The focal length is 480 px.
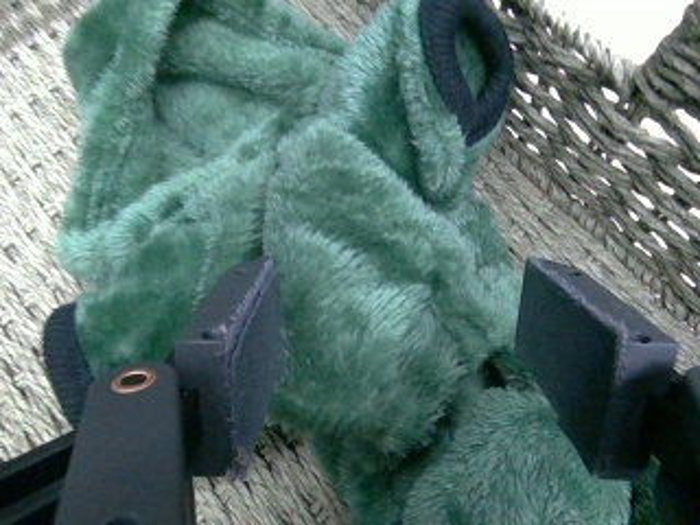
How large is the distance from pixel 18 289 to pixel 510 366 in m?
0.18

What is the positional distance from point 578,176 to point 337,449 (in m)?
0.12

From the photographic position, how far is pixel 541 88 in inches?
5.73

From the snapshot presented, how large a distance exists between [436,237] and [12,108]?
0.642ft

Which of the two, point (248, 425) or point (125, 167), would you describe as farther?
point (125, 167)

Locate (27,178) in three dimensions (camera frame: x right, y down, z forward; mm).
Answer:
(-133, -35, 197)

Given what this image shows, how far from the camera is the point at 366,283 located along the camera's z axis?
12.1 cm

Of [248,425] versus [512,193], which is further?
[512,193]

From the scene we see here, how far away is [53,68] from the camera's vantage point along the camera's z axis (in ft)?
0.69

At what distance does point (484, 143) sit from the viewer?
13.5cm

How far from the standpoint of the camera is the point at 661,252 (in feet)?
0.50

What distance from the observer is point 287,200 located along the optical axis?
0.13 m

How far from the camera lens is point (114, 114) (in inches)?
6.23

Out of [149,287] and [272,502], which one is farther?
[272,502]

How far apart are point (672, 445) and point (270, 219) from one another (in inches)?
3.92

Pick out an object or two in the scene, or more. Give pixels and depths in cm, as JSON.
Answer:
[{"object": "green plush garment", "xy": [333, 272], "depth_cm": 12.2}]

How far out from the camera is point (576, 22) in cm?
12.0

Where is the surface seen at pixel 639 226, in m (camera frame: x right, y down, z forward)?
(0.095, -0.012, 0.153)
